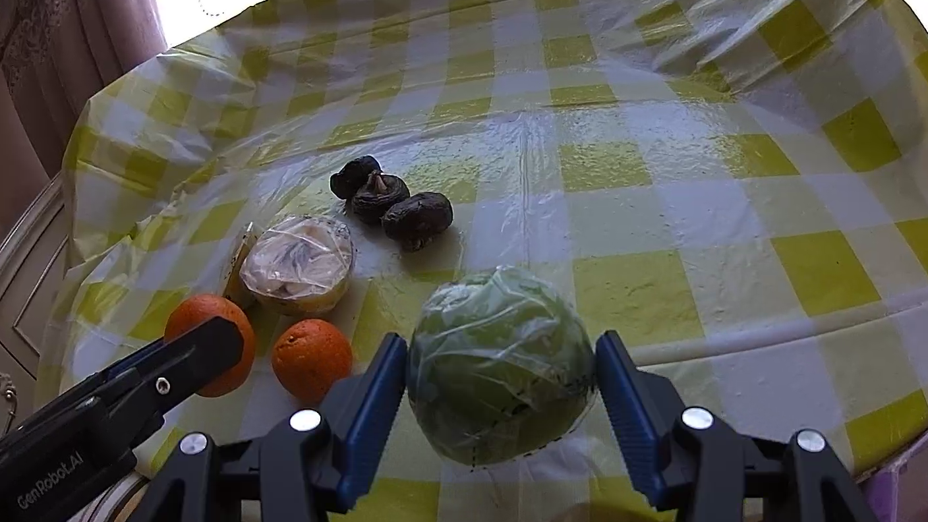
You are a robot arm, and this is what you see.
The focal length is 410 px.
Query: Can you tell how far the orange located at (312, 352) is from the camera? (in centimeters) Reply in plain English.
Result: The z-distance from the camera to the orange located at (312, 352) is 15.7cm.
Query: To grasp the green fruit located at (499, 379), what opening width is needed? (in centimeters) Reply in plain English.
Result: The green fruit located at (499, 379) is approximately 5.3cm in width.
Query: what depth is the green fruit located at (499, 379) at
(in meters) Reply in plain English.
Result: Looking through the camera, the green fruit located at (499, 379) is about 0.097m away.
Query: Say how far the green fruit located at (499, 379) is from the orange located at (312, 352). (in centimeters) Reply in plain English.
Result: The distance from the green fruit located at (499, 379) to the orange located at (312, 352) is 10.2cm.
